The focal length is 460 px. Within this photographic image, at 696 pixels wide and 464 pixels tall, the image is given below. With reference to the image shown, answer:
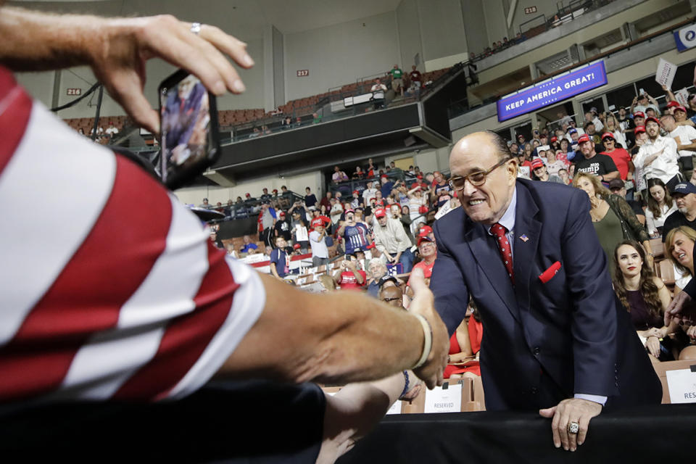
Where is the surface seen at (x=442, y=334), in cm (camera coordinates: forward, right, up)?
(97, 20, -21)

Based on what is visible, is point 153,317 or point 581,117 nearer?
point 153,317

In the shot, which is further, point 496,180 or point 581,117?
point 581,117

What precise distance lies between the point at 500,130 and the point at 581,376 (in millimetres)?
16898

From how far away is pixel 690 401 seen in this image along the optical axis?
1827 mm

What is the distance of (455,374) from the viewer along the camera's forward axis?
3865 millimetres

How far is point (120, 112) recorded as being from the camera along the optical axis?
2194cm

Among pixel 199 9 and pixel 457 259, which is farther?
pixel 199 9

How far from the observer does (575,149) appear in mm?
8617

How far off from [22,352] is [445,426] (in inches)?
40.4

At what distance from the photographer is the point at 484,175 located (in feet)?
6.70

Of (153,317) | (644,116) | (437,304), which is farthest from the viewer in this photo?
(644,116)

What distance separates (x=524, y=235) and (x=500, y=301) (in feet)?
0.96

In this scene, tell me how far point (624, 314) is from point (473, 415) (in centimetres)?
123

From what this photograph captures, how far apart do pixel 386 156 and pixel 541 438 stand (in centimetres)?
1853

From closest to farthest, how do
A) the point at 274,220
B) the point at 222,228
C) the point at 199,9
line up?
the point at 274,220 < the point at 222,228 < the point at 199,9

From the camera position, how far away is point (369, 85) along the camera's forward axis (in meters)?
19.2

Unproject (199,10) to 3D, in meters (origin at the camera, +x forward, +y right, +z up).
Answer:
(21.09, -6.73, 10.05)

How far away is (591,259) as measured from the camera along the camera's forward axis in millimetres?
1817

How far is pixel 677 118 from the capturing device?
6934 millimetres

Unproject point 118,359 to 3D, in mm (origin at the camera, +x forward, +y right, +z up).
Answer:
(479, -237, -131)

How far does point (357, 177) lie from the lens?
17.1 metres

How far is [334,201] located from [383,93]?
21.6 ft
